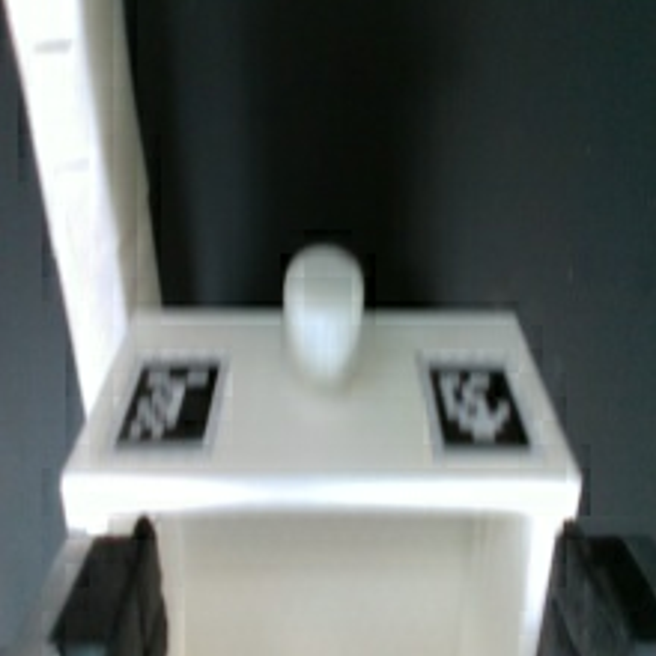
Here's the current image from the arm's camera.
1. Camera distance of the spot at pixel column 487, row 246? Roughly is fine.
Approx. 0.18 meters.
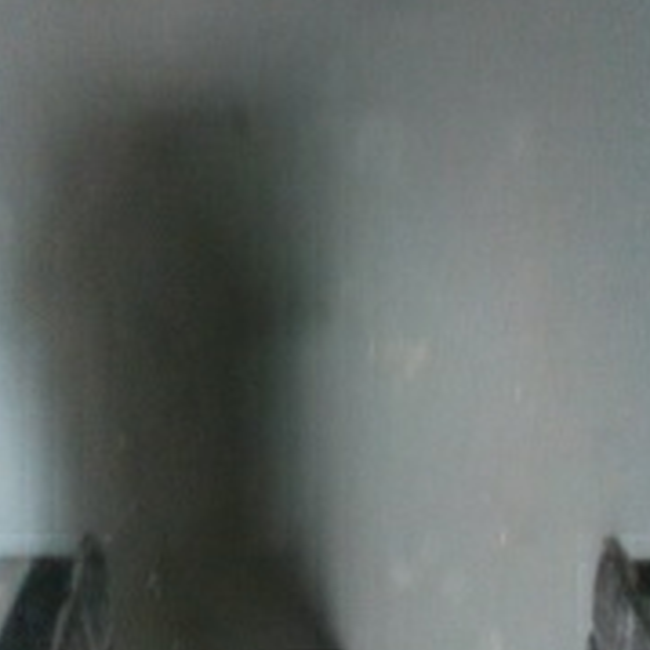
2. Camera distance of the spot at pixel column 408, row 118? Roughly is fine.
Approx. 0.13 meters.
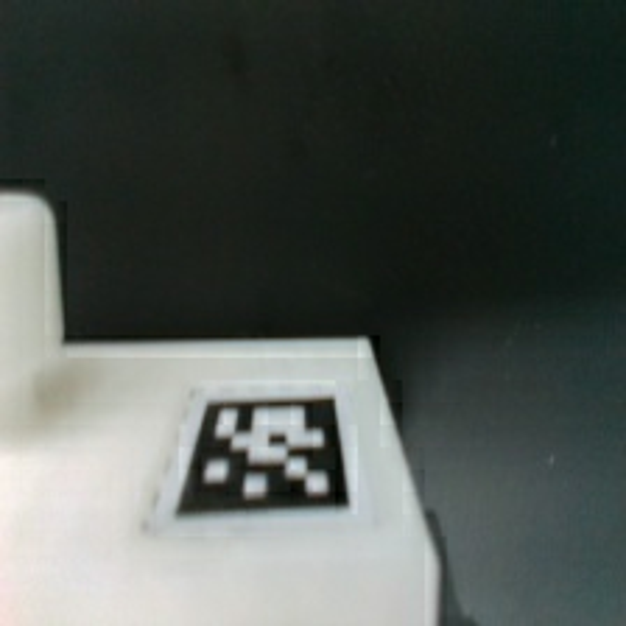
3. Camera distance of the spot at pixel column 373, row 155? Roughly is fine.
Approx. 0.09 meters.
